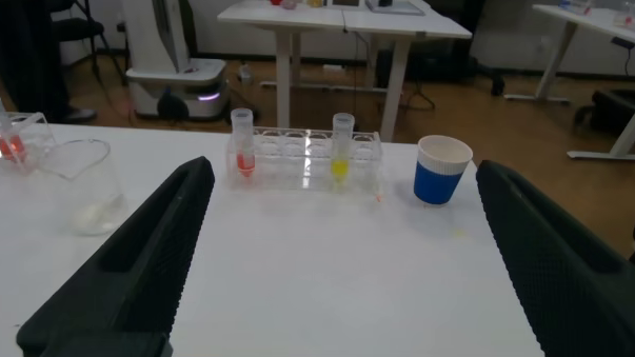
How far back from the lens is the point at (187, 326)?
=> 0.357 m
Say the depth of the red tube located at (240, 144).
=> 0.513 m
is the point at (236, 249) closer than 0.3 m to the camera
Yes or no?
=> No
